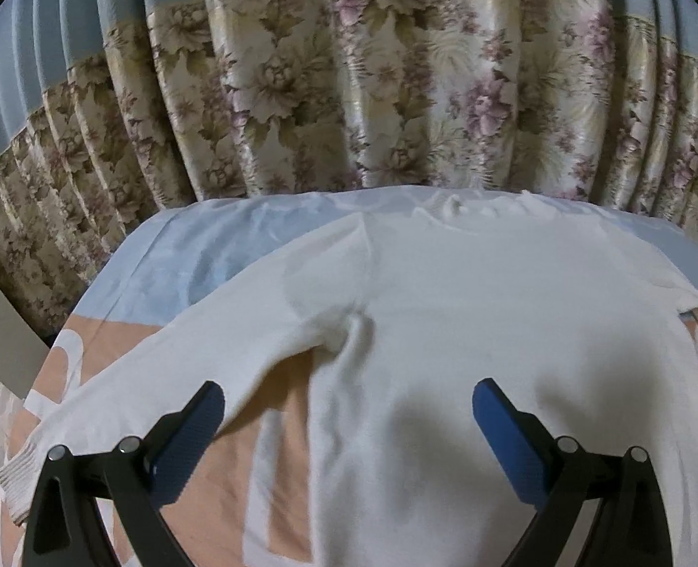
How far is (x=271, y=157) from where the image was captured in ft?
1.723

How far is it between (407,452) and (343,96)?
1.862 feet

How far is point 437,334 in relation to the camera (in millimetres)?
217

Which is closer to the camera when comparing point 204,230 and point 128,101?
point 204,230

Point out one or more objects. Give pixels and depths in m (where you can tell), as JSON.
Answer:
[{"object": "bed cover", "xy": [268, 461], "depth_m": 0.161}, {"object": "white long-sleeved sweater", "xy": [469, 324], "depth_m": 0.220}, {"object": "ribbed cuff", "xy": [16, 481]}, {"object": "flowered curtain", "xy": [347, 94], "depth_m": 0.479}]

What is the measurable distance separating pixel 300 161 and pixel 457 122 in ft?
1.067

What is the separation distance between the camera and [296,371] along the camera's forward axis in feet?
0.683

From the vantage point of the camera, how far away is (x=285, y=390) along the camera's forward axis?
198mm

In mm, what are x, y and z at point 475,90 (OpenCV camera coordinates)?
(212, -326, 397)

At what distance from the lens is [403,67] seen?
1.478 ft

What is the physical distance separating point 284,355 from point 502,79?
19.59 inches

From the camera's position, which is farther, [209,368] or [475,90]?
[475,90]

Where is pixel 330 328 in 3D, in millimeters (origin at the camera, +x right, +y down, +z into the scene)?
(-13, 32, 217)

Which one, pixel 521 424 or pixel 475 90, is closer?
pixel 521 424

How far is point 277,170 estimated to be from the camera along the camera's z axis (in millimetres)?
550

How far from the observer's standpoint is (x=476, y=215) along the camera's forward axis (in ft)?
1.076

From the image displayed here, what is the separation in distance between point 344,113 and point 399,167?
6.32 inches

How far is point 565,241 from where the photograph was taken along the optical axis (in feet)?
0.919
